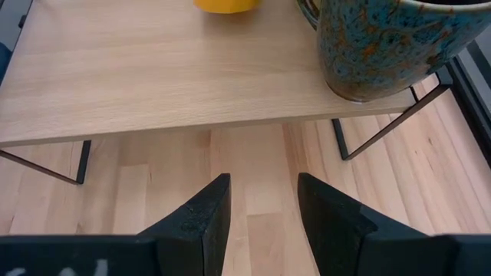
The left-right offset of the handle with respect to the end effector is 6.0 centimeters to the right.
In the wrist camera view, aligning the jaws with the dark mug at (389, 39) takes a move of 7.4 centimeters to the right and 6.0 centimeters up.
